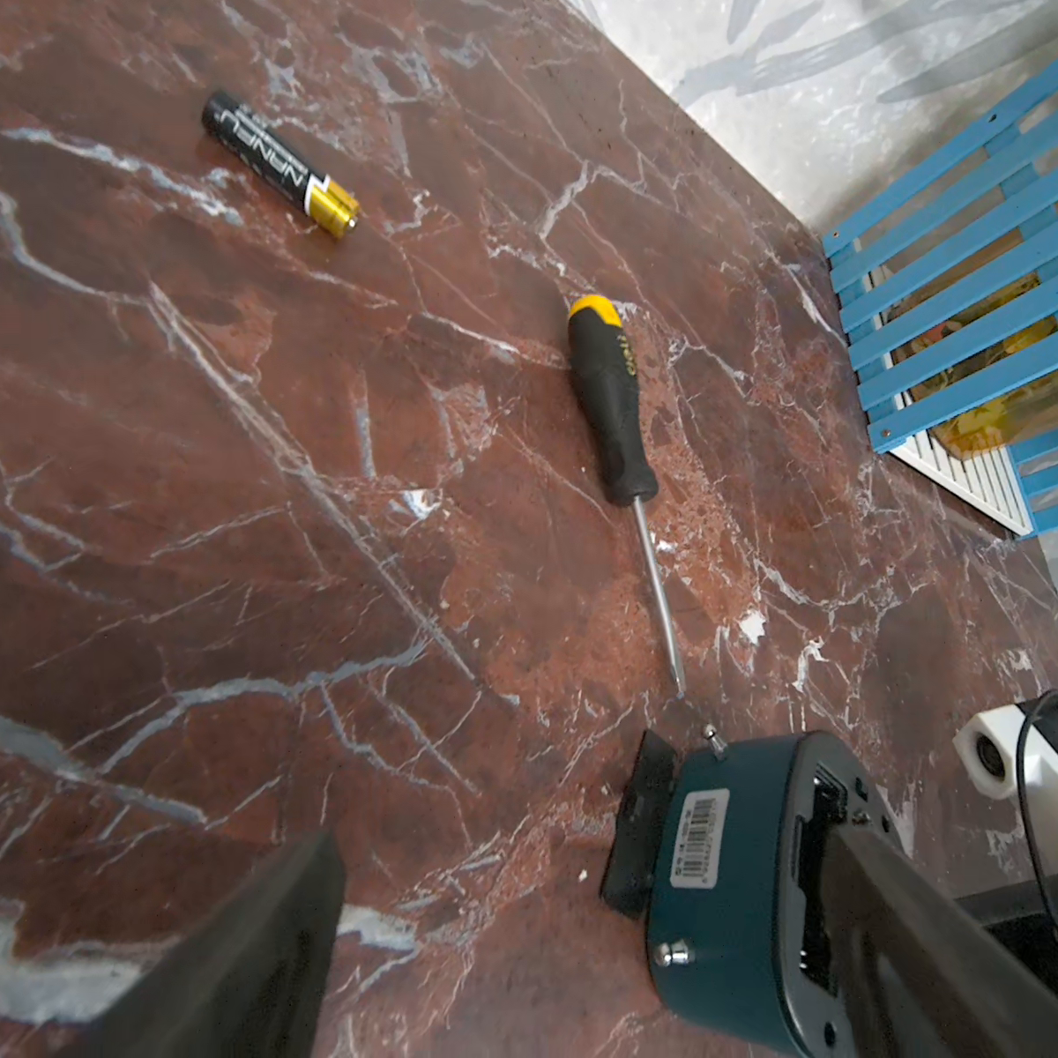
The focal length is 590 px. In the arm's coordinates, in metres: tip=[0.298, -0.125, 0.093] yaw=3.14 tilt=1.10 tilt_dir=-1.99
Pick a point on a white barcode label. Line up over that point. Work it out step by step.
White barcode label: pixel (704, 806)
Where the gripper would land: (379, 861)
Gap right in the image: about 0.106 m
Gap up in the image: about 0.015 m
Image right, in the arm's axes = (cos(yaw), sin(yaw)) = (cos(3.14), sin(3.14)) = (-1.000, 0.002)
Image up, in the arm's axes = (-sin(yaw), cos(yaw)) = (-0.002, -1.000)
Move = gap right * image right + gap up * image up = 0.106 * (-1.000, 0.002) + 0.015 * (-0.002, -1.000) = (-0.106, -0.015) m
Goal = tip + move = (0.298, -0.125) + (-0.106, -0.015) = (0.192, -0.140) m
Length of the move = sqrt((-0.106)^2 + (-0.015)^2) = 0.107 m
Lined up before the move (within 0.02 m)? 0.107 >= 0.02, so no
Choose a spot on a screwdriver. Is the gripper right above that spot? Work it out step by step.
Screwdriver: pixel (604, 365)
Where the gripper would land: (379, 861)
Gap right in the image: about 0.059 m
Gap up in the image: about 0.168 m
Image right, in the arm's axes = (cos(yaw), sin(yaw)) = (cos(3.14), sin(3.14)) = (-1.000, 0.002)
Image up, in the arm's axes = (-sin(yaw), cos(yaw)) = (-0.002, -1.000)
Move = gap right * image right + gap up * image up = 0.059 * (-1.000, 0.002) + 0.168 * (-0.002, -1.000) = (-0.059, -0.168) m
Goal = tip + move = (0.298, -0.125) + (-0.059, -0.168) = (0.239, -0.293) m
Length of the move = sqrt((-0.059)^2 + (-0.168)^2) = 0.178 m
Lined up (within 0.02 m)? 0.178 >= 0.02, so no
